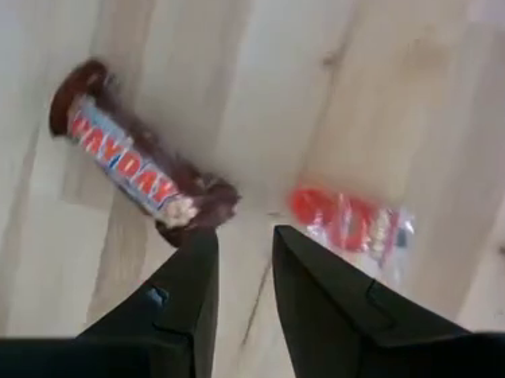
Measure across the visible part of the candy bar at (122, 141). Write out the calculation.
Actual size ≈ 9.2 cm
Edges: (62, 84), (212, 226)
Size in the image = √((212 - 62)² + (226 - 84)²) = 207 px
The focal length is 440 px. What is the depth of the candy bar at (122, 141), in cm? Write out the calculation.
Distance from the camera = focal length × actual size / size in the image = 440 × 9.2 / 207 = 19.6 cm
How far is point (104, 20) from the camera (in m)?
0.209
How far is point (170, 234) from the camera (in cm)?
19.8
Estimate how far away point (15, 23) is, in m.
0.215
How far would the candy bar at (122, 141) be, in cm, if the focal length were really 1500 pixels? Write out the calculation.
Distance from the camera = focal length × actual size / size in the image = 1500 × 9.2 / 207 = 66.7 cm
